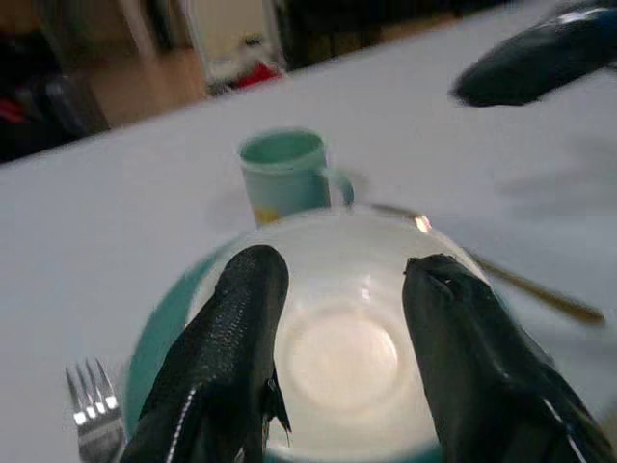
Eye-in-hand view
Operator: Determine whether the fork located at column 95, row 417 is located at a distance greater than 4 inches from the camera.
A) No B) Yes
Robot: B
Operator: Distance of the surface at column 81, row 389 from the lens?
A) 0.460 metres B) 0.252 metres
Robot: B
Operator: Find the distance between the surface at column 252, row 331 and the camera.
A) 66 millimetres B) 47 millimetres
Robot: A
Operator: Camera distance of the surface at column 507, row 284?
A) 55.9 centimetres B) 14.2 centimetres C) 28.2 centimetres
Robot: C
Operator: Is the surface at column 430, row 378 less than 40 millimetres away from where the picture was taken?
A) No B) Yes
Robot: A
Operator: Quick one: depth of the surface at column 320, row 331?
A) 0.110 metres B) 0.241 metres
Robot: B
